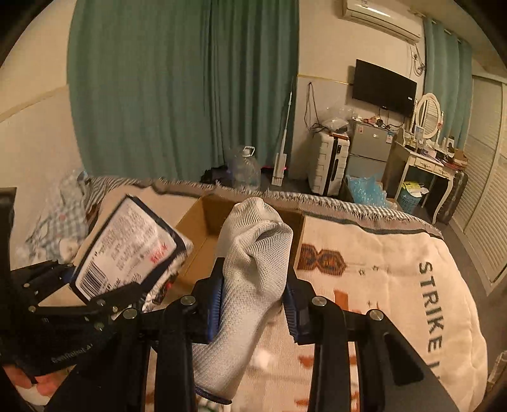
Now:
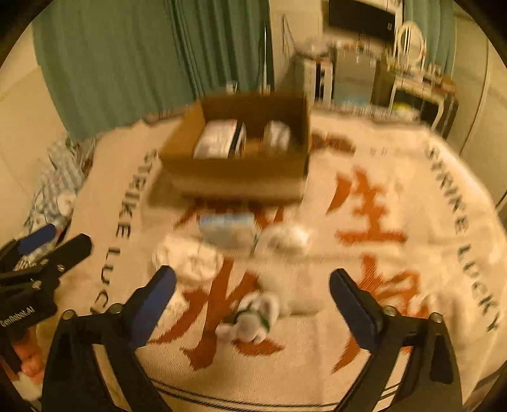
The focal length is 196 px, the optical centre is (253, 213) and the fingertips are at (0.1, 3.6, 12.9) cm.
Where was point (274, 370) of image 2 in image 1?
out of view
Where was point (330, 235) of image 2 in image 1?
[293, 358]
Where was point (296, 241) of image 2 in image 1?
[257, 363]
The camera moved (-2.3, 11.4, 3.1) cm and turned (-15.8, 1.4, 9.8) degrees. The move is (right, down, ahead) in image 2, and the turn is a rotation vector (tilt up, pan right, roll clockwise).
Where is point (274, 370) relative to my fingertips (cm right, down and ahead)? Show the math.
Match in image 1: out of view, so can't triangulate
Depth by eye ≈ 16.7 cm
Right of the camera ≈ 2.4 cm
Down from the camera ≈ 17.7 cm
From the fingertips = (right, down, depth) - fingertips = (2.4, 17.7, 16.7) - (0.1, 3.6, 12.9) = (2.3, 14.1, 3.8) cm
Between the fingers? no
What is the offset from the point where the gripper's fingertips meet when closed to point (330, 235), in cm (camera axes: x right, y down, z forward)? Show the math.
Match in image 1: (293, 358)
Lens distortion: too large to triangulate
Depth by eye ≈ 27.3 cm
Right of the camera ≈ 11.5 cm
Down from the camera ≈ 3.3 cm
From the fingertips = (right, down, depth) - fingertips = (11.5, 3.3, 27.3) - (0.1, 3.6, 12.9) = (11.4, -0.3, 14.4) cm
Between the fingers? no
